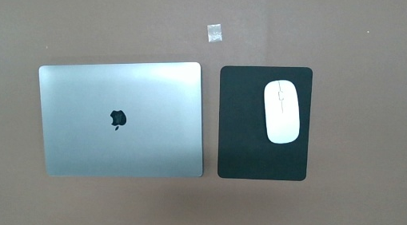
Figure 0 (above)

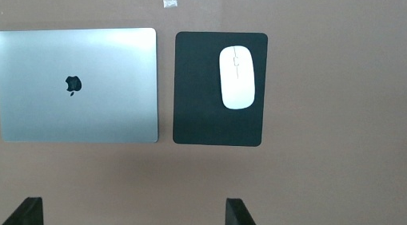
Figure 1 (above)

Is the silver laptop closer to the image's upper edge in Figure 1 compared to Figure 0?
yes
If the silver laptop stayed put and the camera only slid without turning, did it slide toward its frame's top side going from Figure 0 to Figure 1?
no
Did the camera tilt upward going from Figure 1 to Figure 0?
yes
